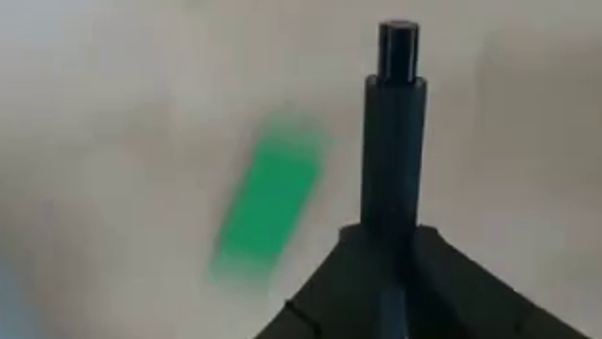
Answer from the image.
closer to camera: the surface at (6, 161) or the surface at (369, 230)? surface at (369, 230)
In this image, is the surface at (541, 156) over 10 cm away from the camera? yes
What's the distance from my viewpoint to the surface at (37, 115) (centimetres)? 18.0
Does the surface at (434, 62) fall at a range of less than 31 cm from the camera? yes
Tell me if the surface at (601, 322) is nearer to the camera than 50 cm. yes
Find the depth of the surface at (480, 230). In centimetres, please. 21.1
